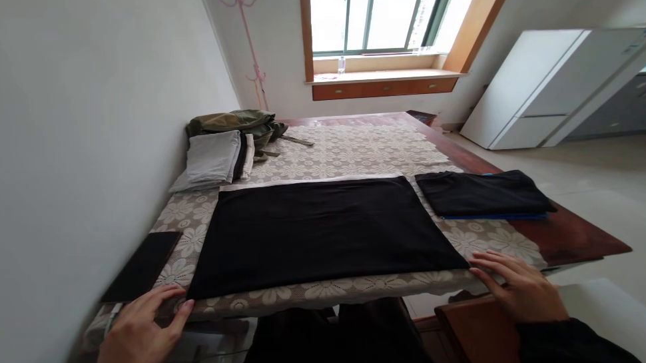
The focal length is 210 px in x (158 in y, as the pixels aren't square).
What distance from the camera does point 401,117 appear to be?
1.083 meters

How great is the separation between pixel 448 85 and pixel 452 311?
263.0cm

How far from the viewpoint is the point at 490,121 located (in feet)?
7.028

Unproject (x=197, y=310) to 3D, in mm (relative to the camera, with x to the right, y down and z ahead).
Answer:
(-219, 294, 369)

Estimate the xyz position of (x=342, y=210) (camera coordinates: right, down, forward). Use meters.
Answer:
(0.047, 0.094, 0.524)

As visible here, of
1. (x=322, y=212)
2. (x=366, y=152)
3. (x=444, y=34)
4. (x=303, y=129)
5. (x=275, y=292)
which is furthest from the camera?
(x=444, y=34)

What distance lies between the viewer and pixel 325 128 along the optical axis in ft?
3.144

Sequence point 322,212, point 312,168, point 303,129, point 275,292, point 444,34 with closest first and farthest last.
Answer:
point 275,292 < point 322,212 < point 312,168 < point 303,129 < point 444,34

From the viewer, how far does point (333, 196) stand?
1.829 feet

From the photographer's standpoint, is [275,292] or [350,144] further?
[350,144]

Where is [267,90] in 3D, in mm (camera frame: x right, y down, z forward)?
(-472, -1038, 1697)

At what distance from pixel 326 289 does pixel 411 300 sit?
103.2 cm

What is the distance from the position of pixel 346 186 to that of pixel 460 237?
0.980 ft

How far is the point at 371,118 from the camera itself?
3.525ft

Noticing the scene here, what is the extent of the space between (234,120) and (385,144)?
594 mm

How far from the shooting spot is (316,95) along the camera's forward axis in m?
1.949

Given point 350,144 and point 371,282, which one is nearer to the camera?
point 371,282

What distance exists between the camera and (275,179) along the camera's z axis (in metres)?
0.649

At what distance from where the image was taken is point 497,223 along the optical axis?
52.1 cm

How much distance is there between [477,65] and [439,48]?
1.815ft

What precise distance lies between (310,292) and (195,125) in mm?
819

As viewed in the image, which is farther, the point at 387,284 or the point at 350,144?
the point at 350,144

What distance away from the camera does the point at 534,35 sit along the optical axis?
1468 mm
